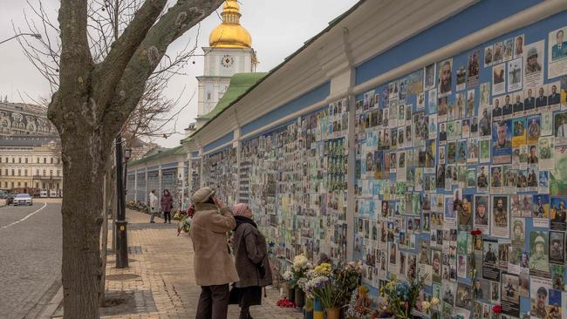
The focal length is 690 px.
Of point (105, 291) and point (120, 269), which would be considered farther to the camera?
point (120, 269)

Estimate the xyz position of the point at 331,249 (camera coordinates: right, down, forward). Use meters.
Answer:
(0.57, 1.08, 8.26)

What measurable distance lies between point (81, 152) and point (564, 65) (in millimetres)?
2968

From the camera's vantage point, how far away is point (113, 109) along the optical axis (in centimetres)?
461

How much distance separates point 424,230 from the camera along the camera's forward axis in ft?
18.5

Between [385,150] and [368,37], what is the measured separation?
118 centimetres

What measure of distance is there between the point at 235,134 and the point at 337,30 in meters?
8.40

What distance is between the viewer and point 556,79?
3.99m

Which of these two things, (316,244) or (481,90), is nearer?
(481,90)

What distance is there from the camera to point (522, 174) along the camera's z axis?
4.30 metres

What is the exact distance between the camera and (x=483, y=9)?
4.84 m

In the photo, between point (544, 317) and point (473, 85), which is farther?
point (473, 85)

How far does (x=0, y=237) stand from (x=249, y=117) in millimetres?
13692

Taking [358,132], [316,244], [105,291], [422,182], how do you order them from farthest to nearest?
1. [105,291]
2. [316,244]
3. [358,132]
4. [422,182]

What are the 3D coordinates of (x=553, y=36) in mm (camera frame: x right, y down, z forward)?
(1576, -720, 4047)

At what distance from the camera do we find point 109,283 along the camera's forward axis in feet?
39.9

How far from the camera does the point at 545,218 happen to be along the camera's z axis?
4.07m

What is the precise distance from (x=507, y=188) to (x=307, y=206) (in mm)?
5103

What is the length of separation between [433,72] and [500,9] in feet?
3.41

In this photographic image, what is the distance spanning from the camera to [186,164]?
96.8 feet

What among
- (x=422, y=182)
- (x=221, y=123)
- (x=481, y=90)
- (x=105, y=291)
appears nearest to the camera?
(x=481, y=90)

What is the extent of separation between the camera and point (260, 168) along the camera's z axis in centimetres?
1282

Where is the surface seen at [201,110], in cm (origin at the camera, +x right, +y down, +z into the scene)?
(-915, -547, 7700)
